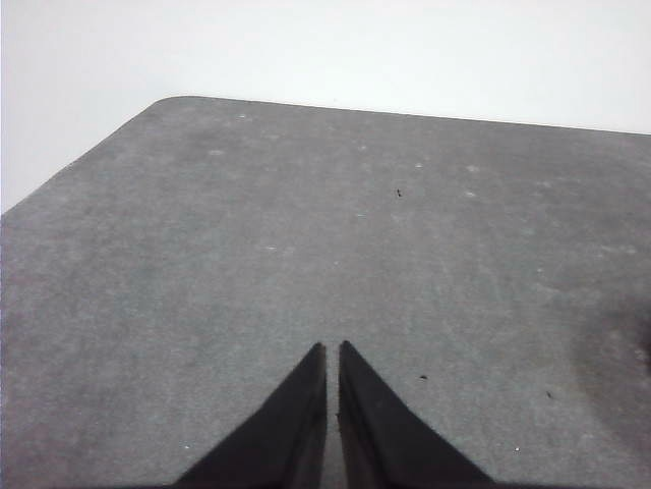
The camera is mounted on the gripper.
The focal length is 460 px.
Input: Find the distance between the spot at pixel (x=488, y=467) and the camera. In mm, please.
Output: 229 millimeters.
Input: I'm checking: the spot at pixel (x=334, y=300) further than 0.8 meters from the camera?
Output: No.
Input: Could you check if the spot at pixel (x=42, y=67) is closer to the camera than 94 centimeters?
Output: Yes.
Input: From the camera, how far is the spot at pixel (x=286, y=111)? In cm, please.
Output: 68.6 centimeters.
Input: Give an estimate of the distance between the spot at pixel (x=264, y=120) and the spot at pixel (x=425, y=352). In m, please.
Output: 0.455 meters.
